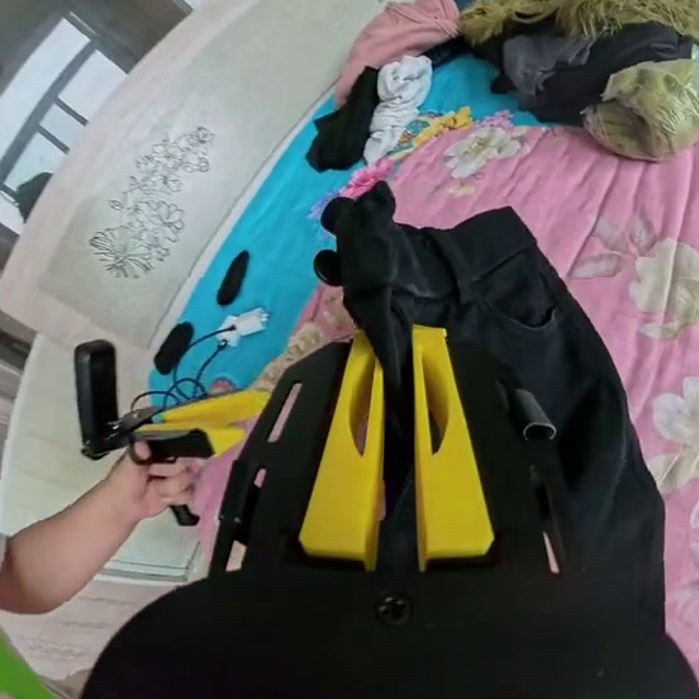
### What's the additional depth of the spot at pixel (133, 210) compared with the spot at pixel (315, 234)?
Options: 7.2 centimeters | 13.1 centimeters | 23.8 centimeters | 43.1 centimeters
13.1 centimeters

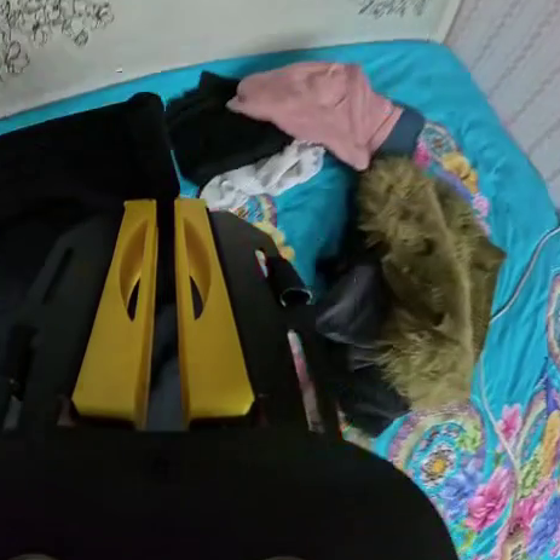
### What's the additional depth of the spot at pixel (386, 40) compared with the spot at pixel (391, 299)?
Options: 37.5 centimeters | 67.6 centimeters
37.5 centimeters

